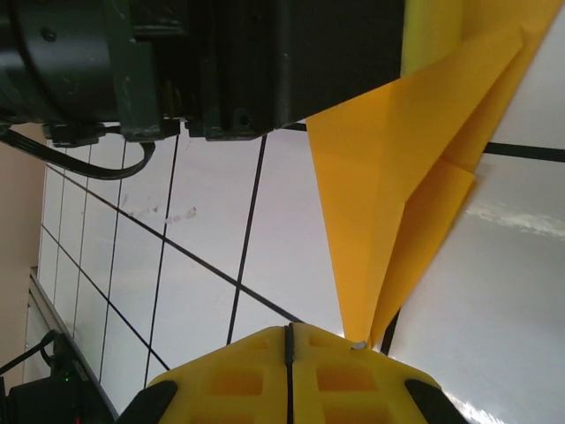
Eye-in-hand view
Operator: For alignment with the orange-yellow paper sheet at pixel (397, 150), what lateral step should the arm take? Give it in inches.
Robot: 1.8in to the right
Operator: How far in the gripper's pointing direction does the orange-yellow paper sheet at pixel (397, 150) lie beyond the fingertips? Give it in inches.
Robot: ~2.9in
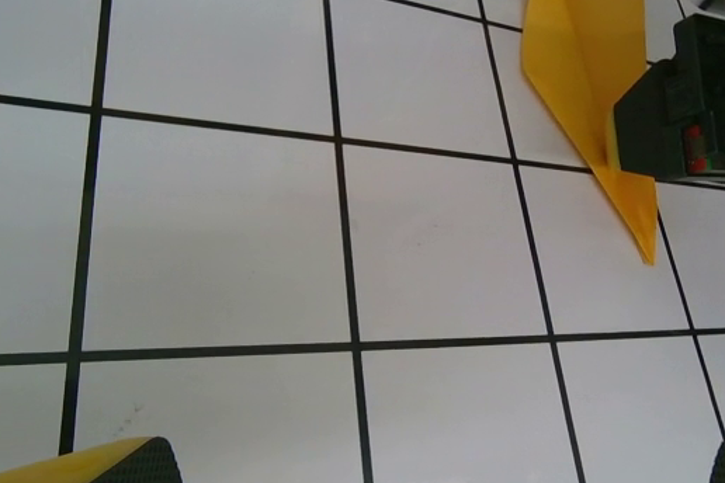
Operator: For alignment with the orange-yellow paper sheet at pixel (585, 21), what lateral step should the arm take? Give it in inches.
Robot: 3.7in to the right
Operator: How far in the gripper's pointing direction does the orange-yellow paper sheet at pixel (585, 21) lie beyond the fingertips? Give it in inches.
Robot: ~12.8in
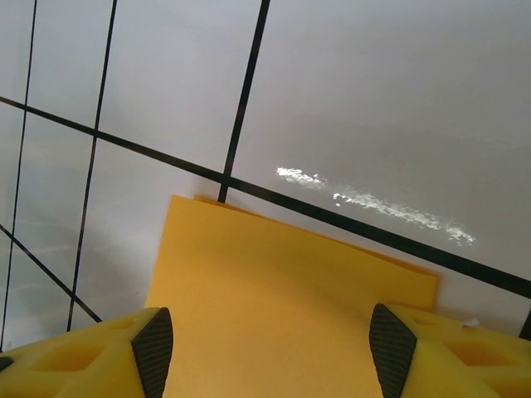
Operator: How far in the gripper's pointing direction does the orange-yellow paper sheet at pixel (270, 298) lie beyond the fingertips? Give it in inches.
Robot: ~0.7in
